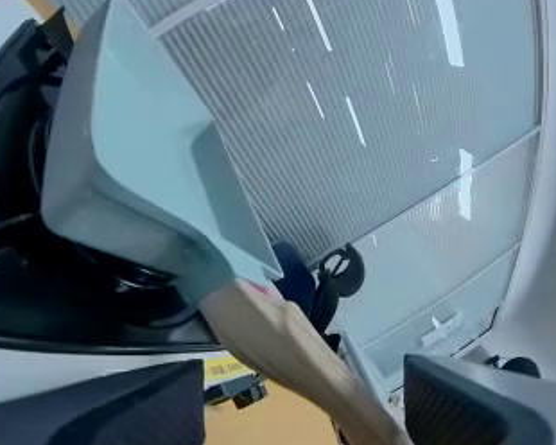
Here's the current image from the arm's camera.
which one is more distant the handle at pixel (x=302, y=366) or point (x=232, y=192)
point (x=232, y=192)
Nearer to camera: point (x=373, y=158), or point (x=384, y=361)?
point (x=373, y=158)
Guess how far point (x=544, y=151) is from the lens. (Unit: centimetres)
120.5 cm
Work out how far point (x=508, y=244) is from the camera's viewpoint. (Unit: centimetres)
166.2 cm
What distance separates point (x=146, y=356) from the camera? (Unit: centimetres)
11.2 cm
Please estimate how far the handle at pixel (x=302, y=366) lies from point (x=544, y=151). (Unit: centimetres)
206.8 cm
